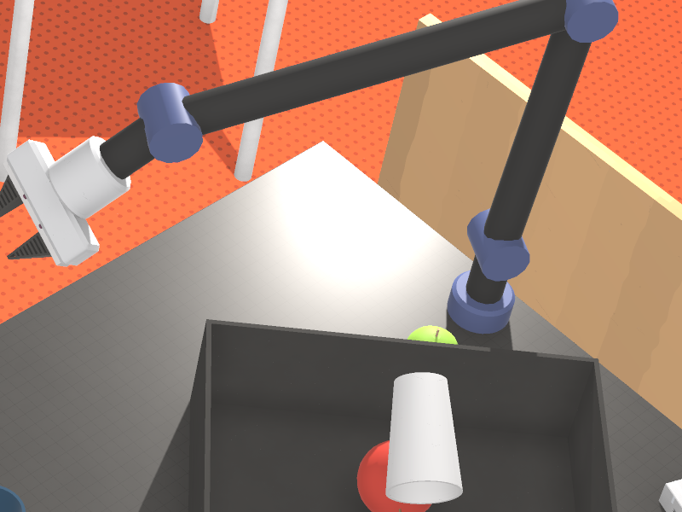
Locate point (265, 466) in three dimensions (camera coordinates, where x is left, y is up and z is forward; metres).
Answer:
(0.076, -0.211, 2.752)

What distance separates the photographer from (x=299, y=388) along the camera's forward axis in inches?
109.72

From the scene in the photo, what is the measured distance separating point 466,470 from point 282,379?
0.690 ft

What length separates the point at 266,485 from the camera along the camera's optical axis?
2734 mm

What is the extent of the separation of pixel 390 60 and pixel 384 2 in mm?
2105

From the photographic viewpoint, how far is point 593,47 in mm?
4733

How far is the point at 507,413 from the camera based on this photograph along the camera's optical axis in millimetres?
2822

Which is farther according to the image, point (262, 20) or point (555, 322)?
point (262, 20)

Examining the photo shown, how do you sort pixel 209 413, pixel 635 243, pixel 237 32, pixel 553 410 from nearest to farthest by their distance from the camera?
pixel 209 413, pixel 553 410, pixel 635 243, pixel 237 32

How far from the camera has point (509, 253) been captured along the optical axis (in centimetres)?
285.9

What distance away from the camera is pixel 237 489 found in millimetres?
2725

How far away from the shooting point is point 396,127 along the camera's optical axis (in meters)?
3.24

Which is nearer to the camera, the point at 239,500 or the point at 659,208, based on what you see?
the point at 239,500

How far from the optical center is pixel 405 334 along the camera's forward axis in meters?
2.92

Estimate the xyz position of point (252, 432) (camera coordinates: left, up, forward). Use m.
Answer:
(0.089, -0.179, 2.781)

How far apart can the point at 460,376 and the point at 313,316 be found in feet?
0.69

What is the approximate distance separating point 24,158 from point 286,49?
1.95 meters

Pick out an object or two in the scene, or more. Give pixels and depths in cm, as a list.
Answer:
- cup (422, 442): 262.1 cm
